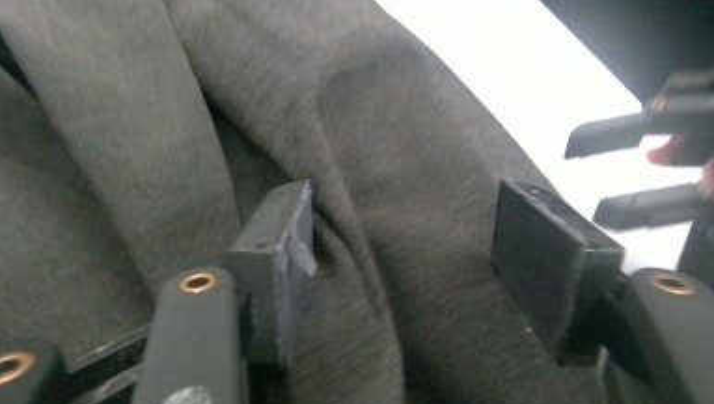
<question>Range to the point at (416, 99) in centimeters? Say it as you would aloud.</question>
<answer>Fifteen centimetres.</answer>
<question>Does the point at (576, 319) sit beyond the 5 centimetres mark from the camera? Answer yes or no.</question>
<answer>Yes.</answer>
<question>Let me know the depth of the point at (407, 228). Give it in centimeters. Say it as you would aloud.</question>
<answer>Fourteen centimetres.</answer>
